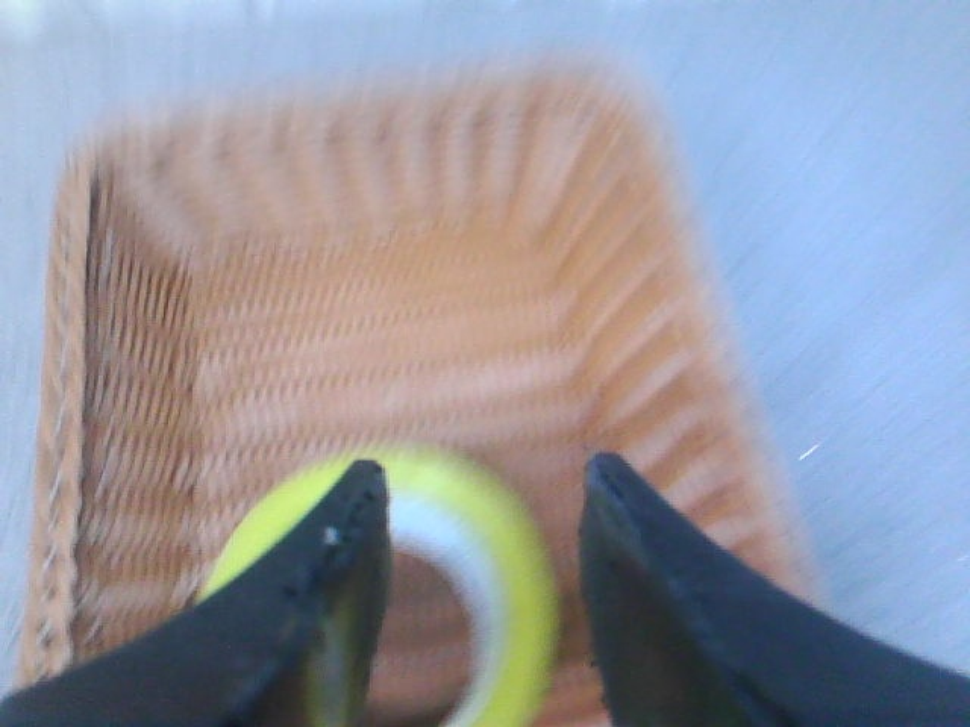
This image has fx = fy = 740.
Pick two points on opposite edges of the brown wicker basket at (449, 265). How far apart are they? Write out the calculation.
Actual span ≈ 24.7 cm
Opposite edges: (46, 364), (745, 413)
Span in pixels = sqrt((745 - 46)^2 + (413 - 364)^2) = 701 px
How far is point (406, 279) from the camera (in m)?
0.346
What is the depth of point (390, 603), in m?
0.288
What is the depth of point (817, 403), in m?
0.348
